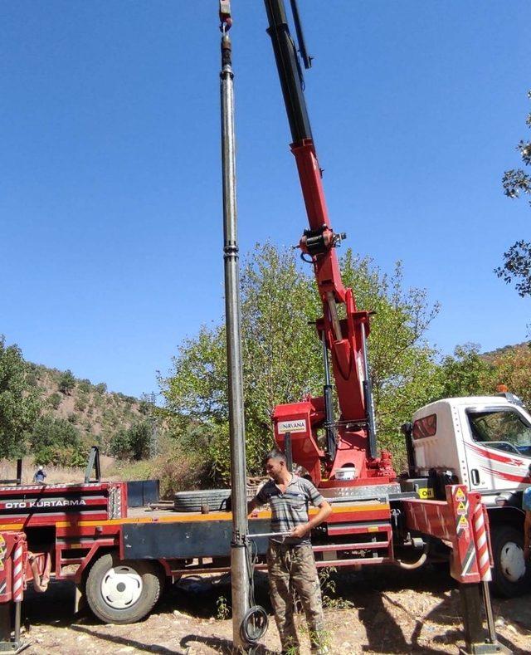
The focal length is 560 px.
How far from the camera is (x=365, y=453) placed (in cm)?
865

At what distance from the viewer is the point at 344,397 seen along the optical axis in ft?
29.7

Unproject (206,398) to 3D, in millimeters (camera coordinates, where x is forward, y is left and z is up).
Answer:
(20359, 2149, -2584)

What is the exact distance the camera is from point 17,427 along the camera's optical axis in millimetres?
26391

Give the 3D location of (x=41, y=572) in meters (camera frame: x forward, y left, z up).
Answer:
(7.11, 2.84, -3.10)

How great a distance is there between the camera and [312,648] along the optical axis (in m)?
4.91

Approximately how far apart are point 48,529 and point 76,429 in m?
57.3

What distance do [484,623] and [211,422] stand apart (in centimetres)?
1497

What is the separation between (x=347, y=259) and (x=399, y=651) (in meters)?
17.0

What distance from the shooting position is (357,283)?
819 inches

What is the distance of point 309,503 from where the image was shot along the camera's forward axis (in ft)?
17.3

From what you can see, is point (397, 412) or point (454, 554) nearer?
point (454, 554)

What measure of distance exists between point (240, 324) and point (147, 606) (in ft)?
13.4

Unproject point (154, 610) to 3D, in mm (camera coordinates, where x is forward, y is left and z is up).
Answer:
(7410, 1460, -3730)

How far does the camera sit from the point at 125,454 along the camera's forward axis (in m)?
47.1

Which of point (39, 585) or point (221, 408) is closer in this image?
point (39, 585)

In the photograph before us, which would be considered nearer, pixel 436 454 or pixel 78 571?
pixel 78 571

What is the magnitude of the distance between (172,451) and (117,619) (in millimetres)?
17044

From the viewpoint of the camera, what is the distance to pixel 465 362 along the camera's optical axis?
94.8 feet

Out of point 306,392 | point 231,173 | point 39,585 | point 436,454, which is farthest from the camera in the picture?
point 306,392

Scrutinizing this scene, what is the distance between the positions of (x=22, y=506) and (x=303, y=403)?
4.27 metres

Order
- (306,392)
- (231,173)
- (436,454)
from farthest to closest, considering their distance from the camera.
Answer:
(306,392) → (436,454) → (231,173)

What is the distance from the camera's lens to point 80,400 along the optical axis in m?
75.1
